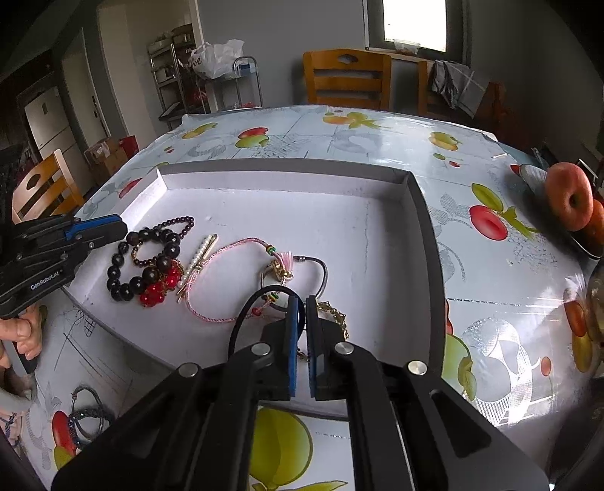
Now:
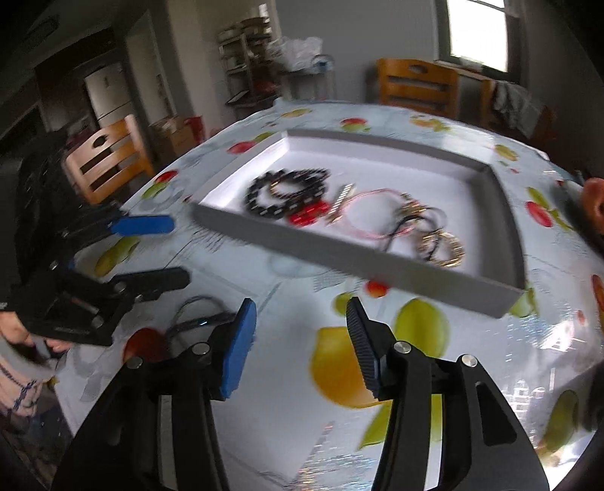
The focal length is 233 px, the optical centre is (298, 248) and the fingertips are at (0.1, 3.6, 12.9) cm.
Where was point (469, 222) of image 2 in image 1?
[374, 267]
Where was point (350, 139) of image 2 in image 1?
[228, 168]
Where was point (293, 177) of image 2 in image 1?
[156, 234]
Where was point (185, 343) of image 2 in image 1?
[81, 431]
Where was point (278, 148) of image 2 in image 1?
[154, 189]
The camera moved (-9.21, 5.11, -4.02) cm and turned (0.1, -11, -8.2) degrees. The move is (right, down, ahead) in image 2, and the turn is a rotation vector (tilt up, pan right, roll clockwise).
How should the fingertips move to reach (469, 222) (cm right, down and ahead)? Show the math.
In image 1: (374, 267)
Lens distortion: too large to triangulate
Estimated depth ≈ 18.9 cm
Right of the camera ≈ 17.4 cm
Down from the camera ≈ -2.6 cm
From the fingertips = (right, down, depth) - fingertips = (17.4, -2.6, 18.9) - (0.1, 3.6, 12.9) = (17.3, -6.2, 6.0) cm
Between the fingers? no
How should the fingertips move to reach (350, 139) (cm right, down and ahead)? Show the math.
In image 1: (228, 168)
Lens distortion: too large to triangulate
Estimated depth ≈ 28.1 cm
Right of the camera ≈ 6.9 cm
Down from the camera ≈ -14.4 cm
From the fingertips = (right, down, depth) - fingertips = (6.9, -14.4, 28.1) - (0.1, 3.6, 12.9) = (6.8, -18.0, 15.2) cm
Between the fingers? no
